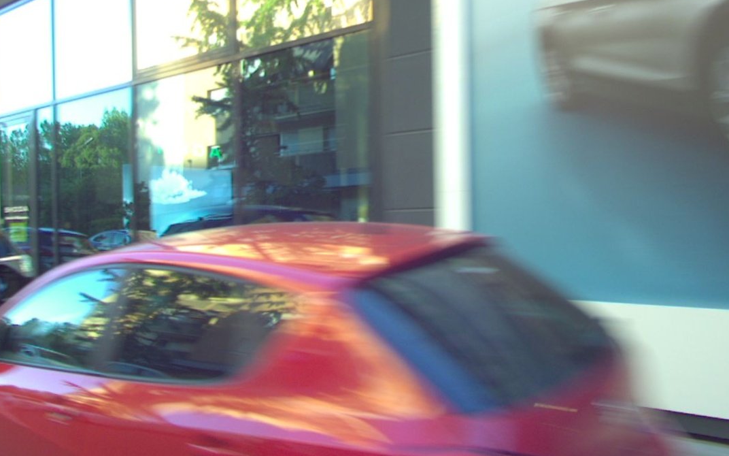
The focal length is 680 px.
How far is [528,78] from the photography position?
5.04 m

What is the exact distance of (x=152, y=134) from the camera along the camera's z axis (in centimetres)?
3769

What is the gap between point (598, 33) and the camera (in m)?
4.76

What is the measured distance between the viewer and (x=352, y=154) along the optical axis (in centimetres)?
2413

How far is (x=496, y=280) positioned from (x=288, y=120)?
2639 cm

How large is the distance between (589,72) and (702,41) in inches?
25.6

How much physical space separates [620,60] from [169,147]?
34681 mm

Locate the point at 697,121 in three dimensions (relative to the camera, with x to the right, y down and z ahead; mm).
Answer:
(1986, -633, 4483)

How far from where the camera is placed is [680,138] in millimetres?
4538

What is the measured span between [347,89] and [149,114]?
18251 millimetres

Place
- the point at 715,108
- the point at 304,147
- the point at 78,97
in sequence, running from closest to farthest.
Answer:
the point at 715,108 → the point at 78,97 → the point at 304,147

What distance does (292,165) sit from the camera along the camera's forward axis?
989 inches

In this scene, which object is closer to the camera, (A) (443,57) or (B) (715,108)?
(B) (715,108)

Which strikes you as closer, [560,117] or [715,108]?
[715,108]

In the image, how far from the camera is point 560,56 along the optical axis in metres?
4.90

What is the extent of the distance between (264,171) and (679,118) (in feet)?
69.8

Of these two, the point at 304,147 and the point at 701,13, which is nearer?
the point at 701,13

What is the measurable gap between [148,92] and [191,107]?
4.98 m

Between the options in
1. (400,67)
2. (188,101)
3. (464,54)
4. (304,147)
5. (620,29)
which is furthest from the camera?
(188,101)

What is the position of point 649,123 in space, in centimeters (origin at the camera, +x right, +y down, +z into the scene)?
(177, -65, 462)

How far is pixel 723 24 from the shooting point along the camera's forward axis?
14.2 feet

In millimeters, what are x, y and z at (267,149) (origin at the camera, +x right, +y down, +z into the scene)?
(-3590, -2793, 24479)

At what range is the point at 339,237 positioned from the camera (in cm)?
228
